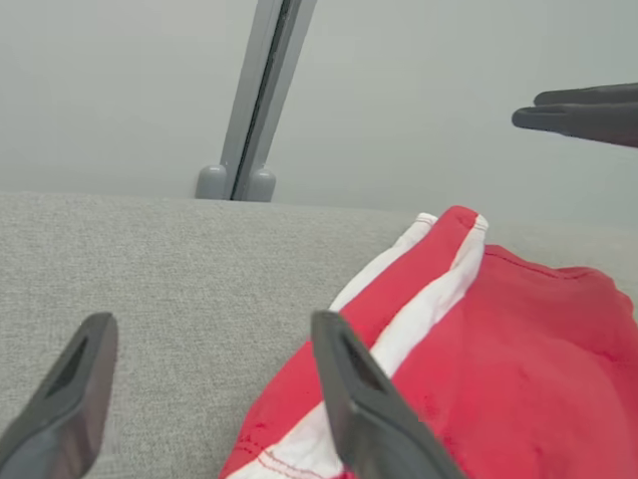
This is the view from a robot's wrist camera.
Q1. Can you tell if the red shorts at (517, 410) is more than 300 mm away from the camera?
A1. No.

Q2. Can you tell if the point at (431, 240) is more than 600 mm away from the camera?
A2. No.

Q3. Can you tell if the point at (264, 358) is more than 380 mm away from the camera?
A3. No.

Q4. Can you tell if the point at (179, 201) is more than 480 mm away from the camera?
A4. No.

Q5. Can you tell if the point at (93, 227) is more than 200 mm away from the camera?
A5. Yes.

Q6. Can you tell if the point at (333, 235) is more than 200 mm away from the camera?
A6. Yes.

Q7. What is the distance between the camera and the point at (79, 33)?
A7. 510 mm.

Q8. How far is the point at (555, 261) from where the picture was taken?
A8. 428 mm.

